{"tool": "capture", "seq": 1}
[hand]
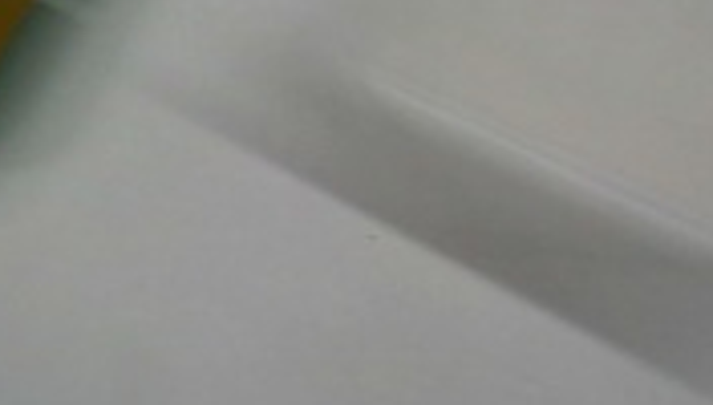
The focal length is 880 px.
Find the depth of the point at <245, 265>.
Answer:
192 mm
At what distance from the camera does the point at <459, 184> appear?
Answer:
208 mm
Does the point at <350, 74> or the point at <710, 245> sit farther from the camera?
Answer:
the point at <350, 74>
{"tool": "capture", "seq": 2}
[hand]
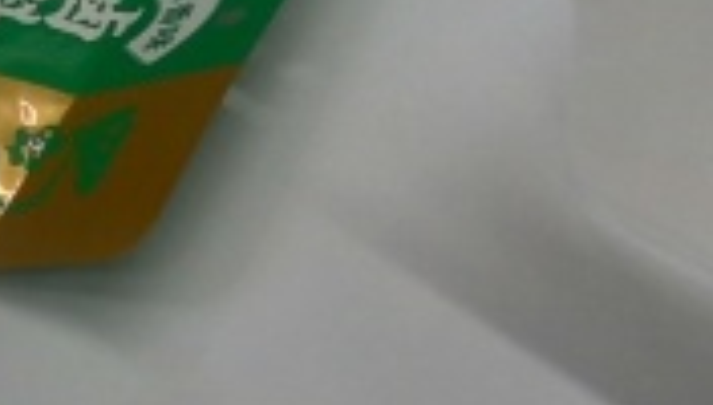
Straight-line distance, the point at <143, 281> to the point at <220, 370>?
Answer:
31 mm
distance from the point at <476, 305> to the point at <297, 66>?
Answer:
93 mm
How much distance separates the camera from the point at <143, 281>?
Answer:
191 mm
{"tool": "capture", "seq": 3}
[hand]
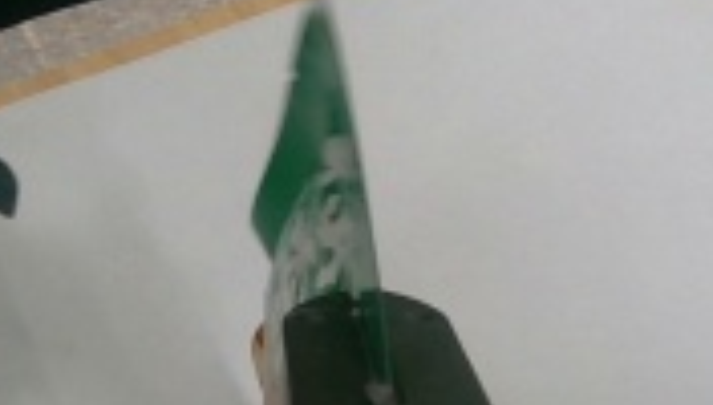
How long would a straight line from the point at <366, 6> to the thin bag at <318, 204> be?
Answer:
362 mm
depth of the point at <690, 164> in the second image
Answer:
171 mm
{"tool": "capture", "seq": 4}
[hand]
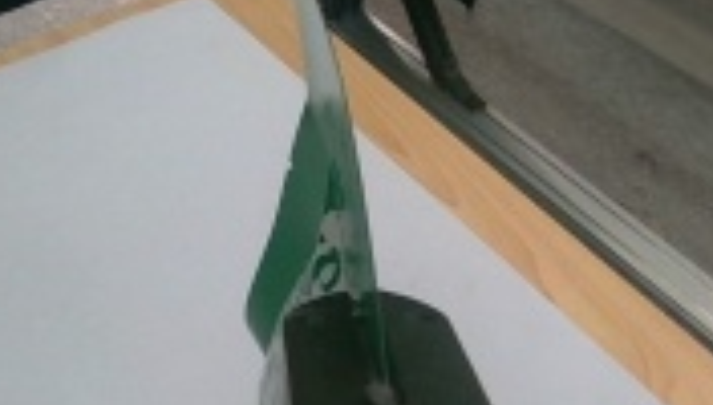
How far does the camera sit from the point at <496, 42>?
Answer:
1694 mm
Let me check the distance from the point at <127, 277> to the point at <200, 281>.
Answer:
39 mm
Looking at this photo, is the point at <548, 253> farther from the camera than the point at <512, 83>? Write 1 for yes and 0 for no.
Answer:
0
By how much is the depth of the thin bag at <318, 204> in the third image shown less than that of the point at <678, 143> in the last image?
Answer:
1416 mm
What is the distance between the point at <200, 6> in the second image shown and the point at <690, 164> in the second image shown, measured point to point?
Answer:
127 mm
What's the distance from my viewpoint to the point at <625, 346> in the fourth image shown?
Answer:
480 mm
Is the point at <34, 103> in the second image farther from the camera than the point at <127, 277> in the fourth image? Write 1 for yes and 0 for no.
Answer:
0
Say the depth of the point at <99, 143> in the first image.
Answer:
219 mm
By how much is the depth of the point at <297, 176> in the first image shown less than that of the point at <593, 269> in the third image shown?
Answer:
158 mm
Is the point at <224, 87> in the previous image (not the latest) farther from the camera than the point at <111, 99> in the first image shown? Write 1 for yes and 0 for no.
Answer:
1
